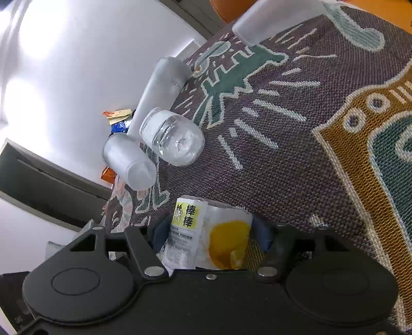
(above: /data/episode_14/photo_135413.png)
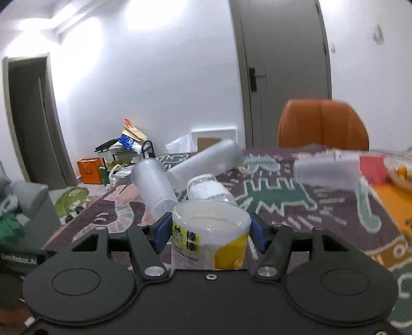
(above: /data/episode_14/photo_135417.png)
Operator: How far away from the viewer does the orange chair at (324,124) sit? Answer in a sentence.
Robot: The z-distance from the camera to the orange chair at (324,124) is 0.777 meters.
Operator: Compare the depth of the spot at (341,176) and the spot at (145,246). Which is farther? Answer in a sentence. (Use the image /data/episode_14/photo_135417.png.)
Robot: Between the spot at (341,176) and the spot at (145,246), the object deeper in the scene is the spot at (341,176).
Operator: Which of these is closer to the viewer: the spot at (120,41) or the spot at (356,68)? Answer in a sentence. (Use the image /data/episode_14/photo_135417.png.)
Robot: Comparing the spot at (120,41) and the spot at (356,68), the smaller distance from the camera belongs to the spot at (356,68).
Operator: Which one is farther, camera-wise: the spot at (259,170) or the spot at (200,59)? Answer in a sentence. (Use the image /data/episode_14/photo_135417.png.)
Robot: Comparing how far the spot at (259,170) and the spot at (200,59) are from the camera, the farther is the spot at (200,59).
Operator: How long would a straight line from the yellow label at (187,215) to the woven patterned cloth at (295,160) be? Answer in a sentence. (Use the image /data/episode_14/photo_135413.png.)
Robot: The Euclidean distance from the yellow label at (187,215) to the woven patterned cloth at (295,160) measures 0.099 meters.
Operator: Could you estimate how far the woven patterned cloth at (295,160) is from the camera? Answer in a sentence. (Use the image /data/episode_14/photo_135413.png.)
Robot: The camera's distance to the woven patterned cloth at (295,160) comes out to 0.150 meters.
